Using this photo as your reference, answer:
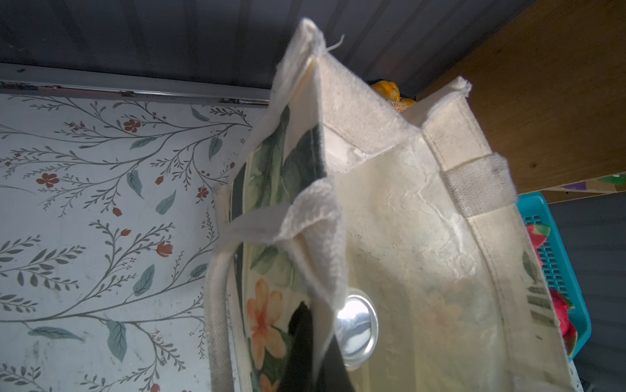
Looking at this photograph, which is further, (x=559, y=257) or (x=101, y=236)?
(x=559, y=257)

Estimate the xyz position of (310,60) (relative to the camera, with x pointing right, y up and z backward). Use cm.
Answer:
(-0.1, 5.3, -9.2)

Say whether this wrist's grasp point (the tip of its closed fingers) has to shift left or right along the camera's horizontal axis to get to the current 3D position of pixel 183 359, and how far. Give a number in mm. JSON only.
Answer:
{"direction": "left", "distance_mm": 142}

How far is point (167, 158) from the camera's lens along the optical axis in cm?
27.6

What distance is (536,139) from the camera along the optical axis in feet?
1.073

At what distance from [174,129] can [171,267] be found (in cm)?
16.3

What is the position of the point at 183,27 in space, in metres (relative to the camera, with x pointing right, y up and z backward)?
(-0.151, 0.183, -0.254)

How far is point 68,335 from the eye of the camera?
0.684 feet

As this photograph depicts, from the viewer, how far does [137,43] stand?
260 mm

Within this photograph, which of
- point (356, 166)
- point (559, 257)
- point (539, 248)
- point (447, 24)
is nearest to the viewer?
point (356, 166)

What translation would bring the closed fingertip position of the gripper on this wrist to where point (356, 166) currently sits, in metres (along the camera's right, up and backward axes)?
(0.034, 0.072, -0.073)

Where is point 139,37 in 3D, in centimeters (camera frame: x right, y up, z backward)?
(-20.3, 17.3, -25.5)

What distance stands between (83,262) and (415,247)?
1.087 feet

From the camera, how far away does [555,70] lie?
0.310m

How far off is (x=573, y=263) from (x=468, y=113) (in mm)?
734

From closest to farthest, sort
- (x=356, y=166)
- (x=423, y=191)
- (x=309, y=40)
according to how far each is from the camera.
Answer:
(x=309, y=40), (x=356, y=166), (x=423, y=191)

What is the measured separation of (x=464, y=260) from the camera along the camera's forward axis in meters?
0.201

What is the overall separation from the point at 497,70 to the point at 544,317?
14.51 inches

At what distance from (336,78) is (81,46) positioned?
12.77 inches

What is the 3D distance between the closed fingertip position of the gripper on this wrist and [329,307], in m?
0.028

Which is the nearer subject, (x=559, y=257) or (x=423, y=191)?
(x=423, y=191)

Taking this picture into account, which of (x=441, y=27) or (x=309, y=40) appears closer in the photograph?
(x=309, y=40)

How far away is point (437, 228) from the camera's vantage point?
0.197 m

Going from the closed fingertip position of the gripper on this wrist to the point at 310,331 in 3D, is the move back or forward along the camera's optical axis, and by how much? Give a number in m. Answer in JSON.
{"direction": "back", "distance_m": 0.017}

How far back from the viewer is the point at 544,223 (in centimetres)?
45.0

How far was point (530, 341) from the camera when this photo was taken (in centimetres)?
19.2

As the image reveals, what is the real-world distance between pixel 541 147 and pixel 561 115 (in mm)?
43
